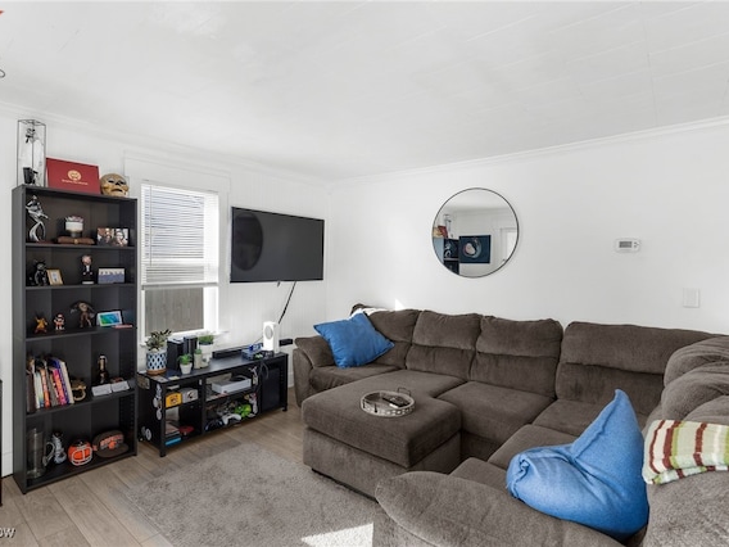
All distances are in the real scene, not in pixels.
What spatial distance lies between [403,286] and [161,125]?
266 cm

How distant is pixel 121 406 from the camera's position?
3.10 metres

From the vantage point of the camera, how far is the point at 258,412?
365 centimetres

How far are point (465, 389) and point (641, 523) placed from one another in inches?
73.4

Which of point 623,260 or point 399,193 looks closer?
point 623,260

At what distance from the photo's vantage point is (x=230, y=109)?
2.61 metres

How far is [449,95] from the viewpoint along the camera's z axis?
2404mm

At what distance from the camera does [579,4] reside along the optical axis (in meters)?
1.58

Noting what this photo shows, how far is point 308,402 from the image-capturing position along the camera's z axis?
2.71 metres

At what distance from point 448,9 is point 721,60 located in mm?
1441

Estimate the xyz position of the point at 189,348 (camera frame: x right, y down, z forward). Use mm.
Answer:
(-1414, 605, 3283)

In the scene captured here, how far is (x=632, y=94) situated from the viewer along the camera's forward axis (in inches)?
94.0

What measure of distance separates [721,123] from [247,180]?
3.73 m

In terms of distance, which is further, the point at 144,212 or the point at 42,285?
the point at 144,212

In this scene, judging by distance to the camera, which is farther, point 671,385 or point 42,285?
point 42,285

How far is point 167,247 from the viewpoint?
11.3 feet

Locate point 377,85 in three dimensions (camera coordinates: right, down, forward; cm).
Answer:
(7, -103, 226)

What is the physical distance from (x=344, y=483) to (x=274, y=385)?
4.83 feet

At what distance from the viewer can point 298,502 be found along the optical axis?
239 cm

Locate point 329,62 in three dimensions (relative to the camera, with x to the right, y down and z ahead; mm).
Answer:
(-173, -1028, 2000)

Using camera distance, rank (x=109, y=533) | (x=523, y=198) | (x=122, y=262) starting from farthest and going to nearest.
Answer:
(x=523, y=198)
(x=122, y=262)
(x=109, y=533)

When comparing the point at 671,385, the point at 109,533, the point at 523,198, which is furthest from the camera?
the point at 523,198

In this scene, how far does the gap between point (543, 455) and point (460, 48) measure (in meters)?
1.71
